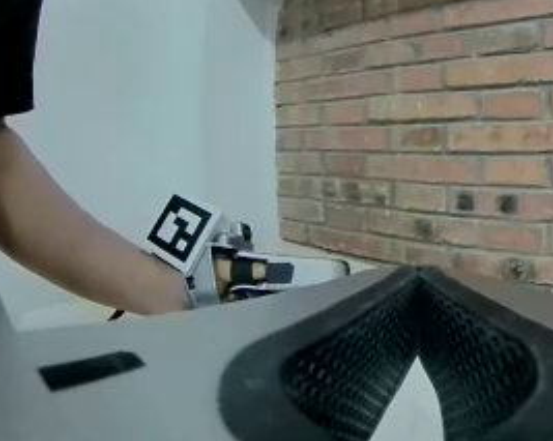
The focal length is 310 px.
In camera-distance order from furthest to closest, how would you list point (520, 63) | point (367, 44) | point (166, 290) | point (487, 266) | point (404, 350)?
point (367, 44) > point (487, 266) > point (520, 63) > point (166, 290) > point (404, 350)

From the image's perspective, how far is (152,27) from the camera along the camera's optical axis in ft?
2.482

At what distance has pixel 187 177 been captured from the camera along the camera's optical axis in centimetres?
80.6

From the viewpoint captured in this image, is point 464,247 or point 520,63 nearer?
point 520,63

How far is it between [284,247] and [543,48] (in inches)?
29.49

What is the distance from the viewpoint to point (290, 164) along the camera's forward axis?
81.8 centimetres

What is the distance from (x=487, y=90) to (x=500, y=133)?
0.082 m

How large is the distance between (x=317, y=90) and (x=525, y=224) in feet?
1.773

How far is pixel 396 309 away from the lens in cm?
9.6

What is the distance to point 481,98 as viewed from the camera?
1.367 feet

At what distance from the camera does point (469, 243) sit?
503mm

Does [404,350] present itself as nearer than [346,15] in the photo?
Yes

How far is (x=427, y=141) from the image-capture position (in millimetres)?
518

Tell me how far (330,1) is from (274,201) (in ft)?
1.751

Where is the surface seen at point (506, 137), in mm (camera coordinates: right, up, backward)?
(365, 120, -401)

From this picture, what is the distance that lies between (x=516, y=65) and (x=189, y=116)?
0.714 meters

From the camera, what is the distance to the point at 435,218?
544 mm

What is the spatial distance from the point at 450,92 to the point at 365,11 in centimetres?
27.8

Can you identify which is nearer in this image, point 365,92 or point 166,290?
point 166,290

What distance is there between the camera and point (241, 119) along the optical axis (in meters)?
0.796

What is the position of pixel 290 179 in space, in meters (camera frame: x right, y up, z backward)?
(0.034, 0.104, -0.829)

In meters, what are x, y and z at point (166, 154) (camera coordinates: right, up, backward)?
(-0.282, 0.153, -0.841)

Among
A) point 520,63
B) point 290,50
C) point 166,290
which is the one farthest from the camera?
point 290,50
